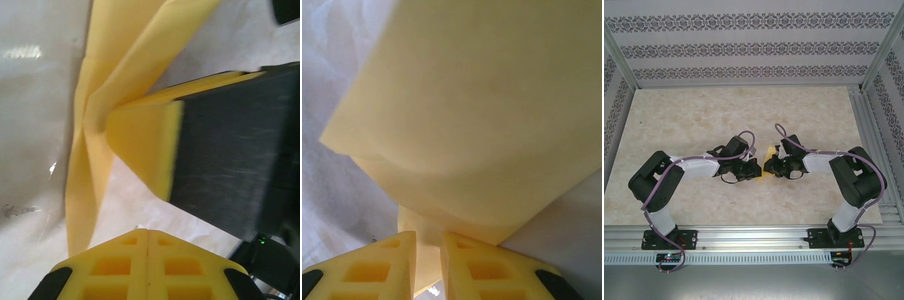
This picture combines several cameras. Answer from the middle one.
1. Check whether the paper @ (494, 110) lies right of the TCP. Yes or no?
Yes.
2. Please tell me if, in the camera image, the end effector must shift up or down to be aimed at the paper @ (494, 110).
Up.
